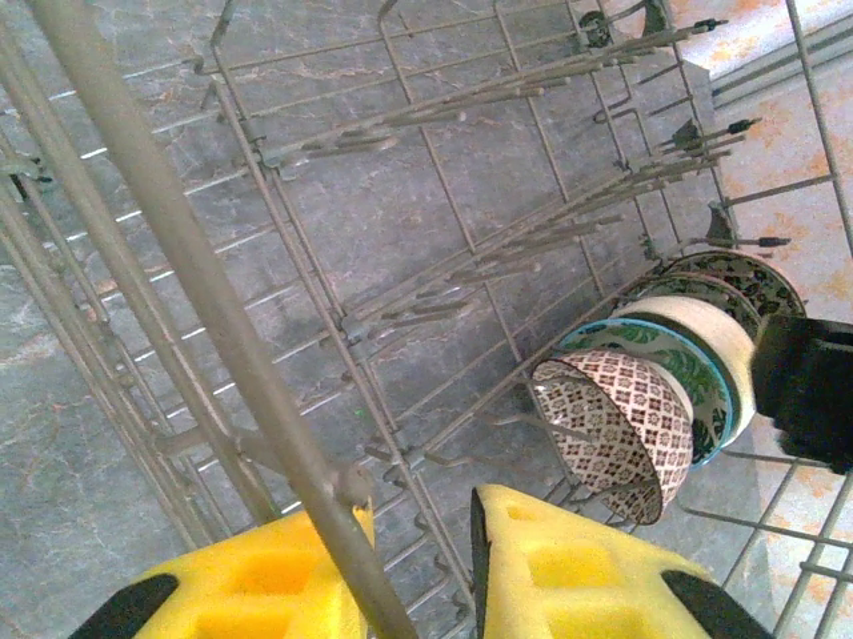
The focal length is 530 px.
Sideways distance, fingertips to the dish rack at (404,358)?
Left: 0.015 m
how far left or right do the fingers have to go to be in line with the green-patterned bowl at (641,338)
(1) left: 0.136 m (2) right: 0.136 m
2
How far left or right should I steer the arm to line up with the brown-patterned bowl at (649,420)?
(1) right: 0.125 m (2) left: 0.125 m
1
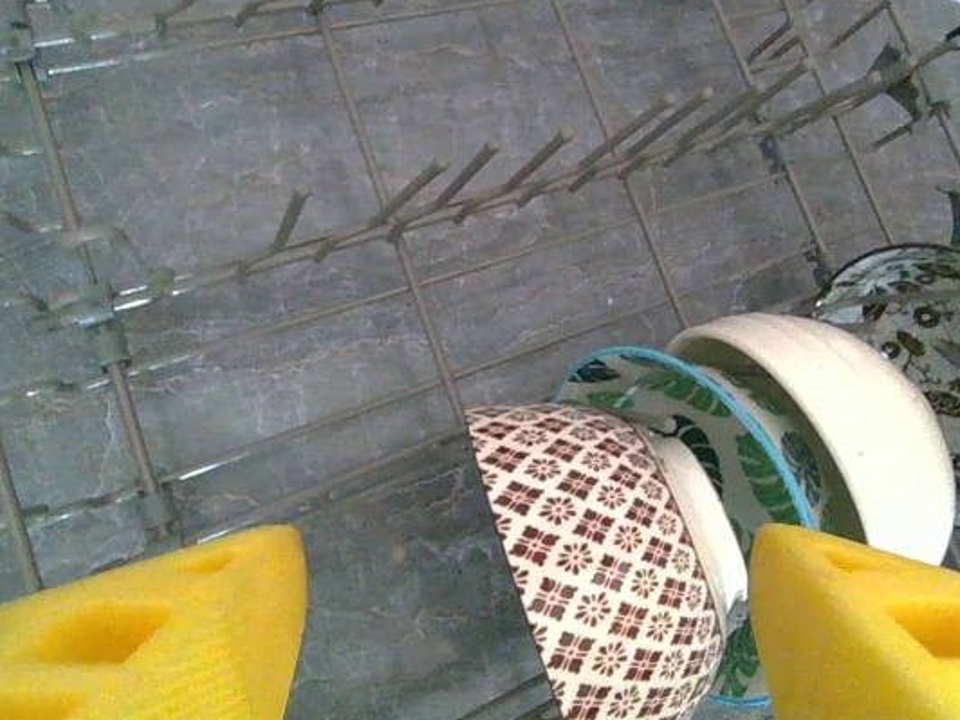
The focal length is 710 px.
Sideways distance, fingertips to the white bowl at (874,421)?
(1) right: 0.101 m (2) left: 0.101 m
1
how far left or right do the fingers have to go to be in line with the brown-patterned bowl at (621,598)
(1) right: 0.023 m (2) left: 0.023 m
1
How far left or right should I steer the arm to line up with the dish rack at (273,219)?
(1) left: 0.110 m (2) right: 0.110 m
1
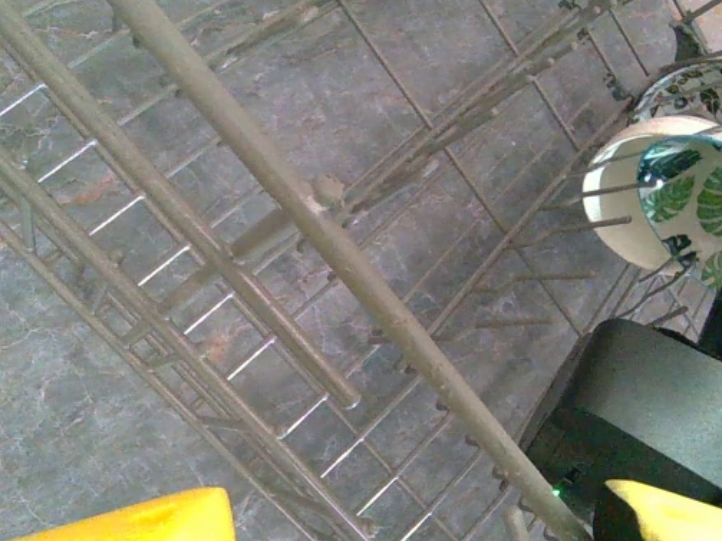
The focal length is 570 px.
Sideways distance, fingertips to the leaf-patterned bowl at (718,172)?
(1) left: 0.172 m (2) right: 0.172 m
2
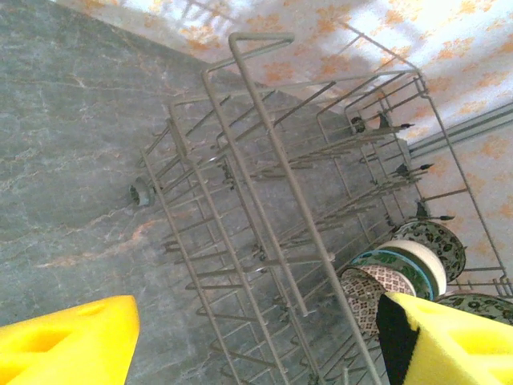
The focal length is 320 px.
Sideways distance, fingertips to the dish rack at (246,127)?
Left: 0.018 m
